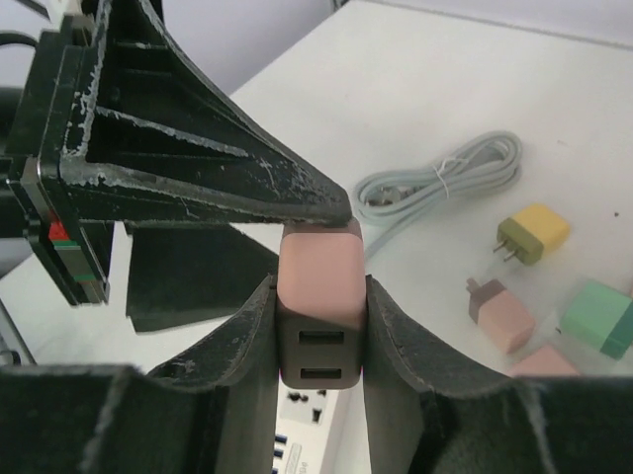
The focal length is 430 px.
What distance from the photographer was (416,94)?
0.549 m

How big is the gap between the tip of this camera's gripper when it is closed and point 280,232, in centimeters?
32.1

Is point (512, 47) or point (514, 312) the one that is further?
point (512, 47)

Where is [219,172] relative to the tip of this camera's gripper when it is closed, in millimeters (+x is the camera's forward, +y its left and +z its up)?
(-16, 33, 37)

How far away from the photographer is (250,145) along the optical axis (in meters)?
0.142

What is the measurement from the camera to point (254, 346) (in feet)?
0.290

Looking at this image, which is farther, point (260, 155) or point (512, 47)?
point (512, 47)

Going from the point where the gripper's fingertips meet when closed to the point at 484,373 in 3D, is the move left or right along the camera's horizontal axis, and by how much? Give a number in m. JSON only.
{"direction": "right", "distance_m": 0.026}

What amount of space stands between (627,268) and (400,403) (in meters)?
0.374

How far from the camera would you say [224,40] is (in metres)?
0.674

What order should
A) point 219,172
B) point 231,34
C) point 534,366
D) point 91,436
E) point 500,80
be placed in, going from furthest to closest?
point 231,34
point 500,80
point 534,366
point 219,172
point 91,436

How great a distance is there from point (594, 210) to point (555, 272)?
79 millimetres

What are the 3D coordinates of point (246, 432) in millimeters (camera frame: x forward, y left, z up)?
(67, 11, -31)

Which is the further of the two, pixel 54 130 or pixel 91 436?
pixel 54 130

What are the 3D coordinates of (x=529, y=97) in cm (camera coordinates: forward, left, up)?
(49.2, -25.0, 16.5)

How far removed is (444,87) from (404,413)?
55.0cm

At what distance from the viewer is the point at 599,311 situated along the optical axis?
306 millimetres

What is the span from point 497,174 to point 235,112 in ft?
1.128

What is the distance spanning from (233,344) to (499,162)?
0.401m

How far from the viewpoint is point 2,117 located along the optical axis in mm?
143

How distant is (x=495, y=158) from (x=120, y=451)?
0.458 m

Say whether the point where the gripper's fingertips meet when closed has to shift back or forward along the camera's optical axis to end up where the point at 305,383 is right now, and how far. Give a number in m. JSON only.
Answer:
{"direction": "back", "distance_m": 0.021}

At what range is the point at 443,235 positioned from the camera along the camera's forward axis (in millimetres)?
412

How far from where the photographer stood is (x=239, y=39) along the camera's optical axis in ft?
2.265

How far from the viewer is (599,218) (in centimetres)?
37.8

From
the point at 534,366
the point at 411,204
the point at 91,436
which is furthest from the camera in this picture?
the point at 411,204

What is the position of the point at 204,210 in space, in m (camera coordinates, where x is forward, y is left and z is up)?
(0.122, 0.032, 0.007)
